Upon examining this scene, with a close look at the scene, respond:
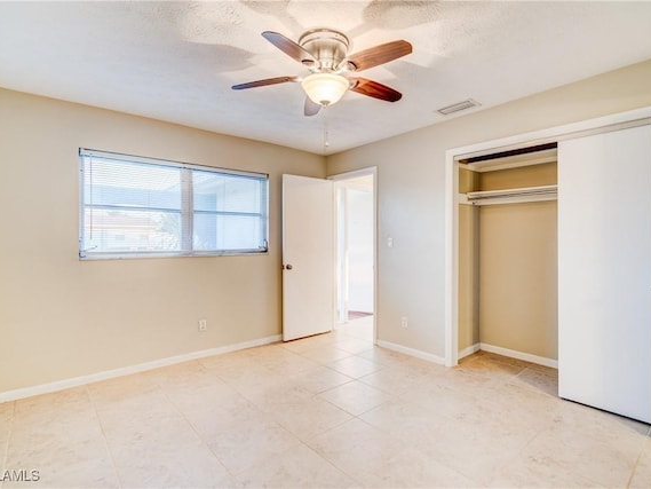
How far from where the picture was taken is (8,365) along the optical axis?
285cm

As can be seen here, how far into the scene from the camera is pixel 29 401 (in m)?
2.84

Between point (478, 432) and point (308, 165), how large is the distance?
3.69 metres

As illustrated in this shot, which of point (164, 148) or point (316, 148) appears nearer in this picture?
point (164, 148)

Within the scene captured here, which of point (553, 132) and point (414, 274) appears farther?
point (414, 274)

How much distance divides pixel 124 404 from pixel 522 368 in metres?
3.67

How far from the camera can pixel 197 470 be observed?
2001mm

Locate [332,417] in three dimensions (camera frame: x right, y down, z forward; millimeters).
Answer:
(50, 1269, 2580)

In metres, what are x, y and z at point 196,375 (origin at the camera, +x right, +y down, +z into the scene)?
(-1.25, 1.26, 3.39)

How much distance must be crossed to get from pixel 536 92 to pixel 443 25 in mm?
1384

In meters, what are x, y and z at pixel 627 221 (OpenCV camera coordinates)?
(2.17, -0.16, 2.53)

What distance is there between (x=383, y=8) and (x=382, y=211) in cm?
261

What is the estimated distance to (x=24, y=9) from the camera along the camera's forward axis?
6.16 ft

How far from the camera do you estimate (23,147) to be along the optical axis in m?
2.90

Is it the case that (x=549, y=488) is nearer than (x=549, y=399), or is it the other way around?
(x=549, y=488)

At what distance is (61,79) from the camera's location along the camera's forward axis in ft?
8.78

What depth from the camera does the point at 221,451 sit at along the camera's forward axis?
217 centimetres

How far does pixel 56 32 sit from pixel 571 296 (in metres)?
3.99

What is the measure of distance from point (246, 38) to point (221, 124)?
5.57ft

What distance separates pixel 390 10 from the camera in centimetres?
187

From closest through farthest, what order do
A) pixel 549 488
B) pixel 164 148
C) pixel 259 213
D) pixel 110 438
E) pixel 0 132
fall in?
pixel 549 488 → pixel 110 438 → pixel 0 132 → pixel 164 148 → pixel 259 213

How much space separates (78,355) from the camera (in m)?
3.15

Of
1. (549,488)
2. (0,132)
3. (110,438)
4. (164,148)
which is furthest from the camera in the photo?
(164,148)
